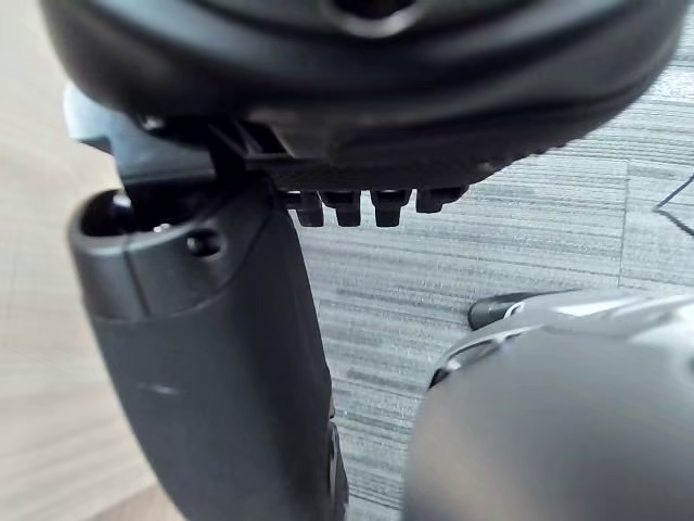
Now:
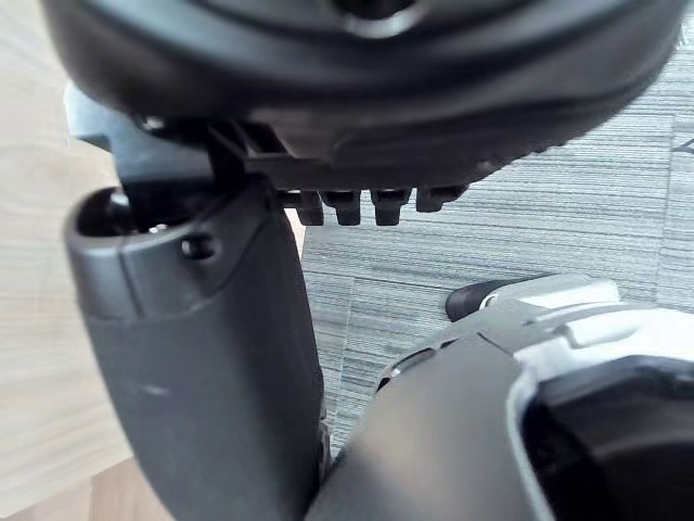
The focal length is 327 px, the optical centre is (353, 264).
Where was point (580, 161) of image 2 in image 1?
[540, 198]
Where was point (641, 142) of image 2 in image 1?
[597, 183]
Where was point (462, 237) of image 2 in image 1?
[427, 266]
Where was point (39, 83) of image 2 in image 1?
out of view
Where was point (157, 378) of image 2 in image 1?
moved
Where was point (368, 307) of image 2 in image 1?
[333, 333]
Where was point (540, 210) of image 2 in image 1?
[502, 243]
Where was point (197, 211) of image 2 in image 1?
on the gripper
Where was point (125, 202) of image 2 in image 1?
on the gripper
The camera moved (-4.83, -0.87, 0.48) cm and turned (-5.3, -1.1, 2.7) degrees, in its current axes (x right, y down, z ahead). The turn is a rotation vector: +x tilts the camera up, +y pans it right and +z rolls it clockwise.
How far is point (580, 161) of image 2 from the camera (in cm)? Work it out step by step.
In image 1: (540, 198)
Lens distortion: small
Without the rotation = (540, 198) rotated by (5.3, 1.1, -2.7) degrees = (549, 156)
Shift in x = 549 - 580 = -31 px
Pixels from centre = 549 - 353 = 196 px
Depth = (focal length * move right - pixels from centre * move ahead) / shift = (327 * (-4.83) - 196 * 0.48) / (-31) = (-1579.41 - 94.08) / (-31) = -1673.49 / (-31) = 54.0 cm
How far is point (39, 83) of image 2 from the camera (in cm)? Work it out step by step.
In image 1: out of view, so can't triangulate
Estimated depth ≈ 22.6 cm
